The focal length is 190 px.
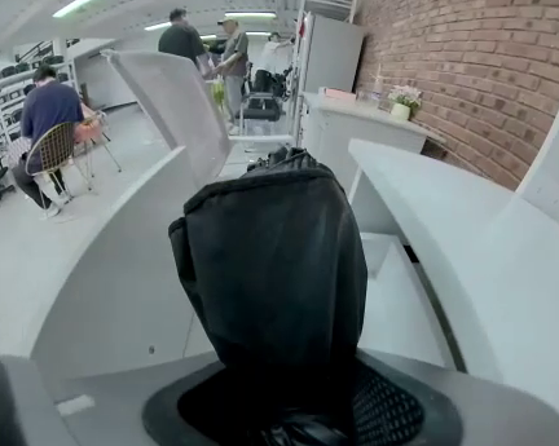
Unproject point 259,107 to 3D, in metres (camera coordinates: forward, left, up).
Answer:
(2.285, 0.261, 1.398)

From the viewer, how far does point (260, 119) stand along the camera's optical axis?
230.9 cm

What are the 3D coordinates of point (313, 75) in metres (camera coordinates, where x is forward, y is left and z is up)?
(1.846, -0.315, 1.559)

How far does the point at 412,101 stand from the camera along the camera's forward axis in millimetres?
916

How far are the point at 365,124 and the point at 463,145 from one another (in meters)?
0.45

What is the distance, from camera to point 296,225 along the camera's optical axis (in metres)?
0.07

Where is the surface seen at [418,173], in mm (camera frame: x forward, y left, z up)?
(170, -138, 55)

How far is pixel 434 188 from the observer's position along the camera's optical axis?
0.490 ft

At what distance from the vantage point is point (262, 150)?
2.63 meters

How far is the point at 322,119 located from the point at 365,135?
0.19 m

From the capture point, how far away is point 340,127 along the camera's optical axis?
746 millimetres

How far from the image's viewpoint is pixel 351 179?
2.878 feet

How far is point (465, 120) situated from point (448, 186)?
871 millimetres

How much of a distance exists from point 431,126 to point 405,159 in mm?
994

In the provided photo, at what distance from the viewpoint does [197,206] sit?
0.07 meters

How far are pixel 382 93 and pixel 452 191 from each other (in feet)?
5.51

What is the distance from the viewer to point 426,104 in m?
0.86

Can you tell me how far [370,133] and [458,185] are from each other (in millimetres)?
689
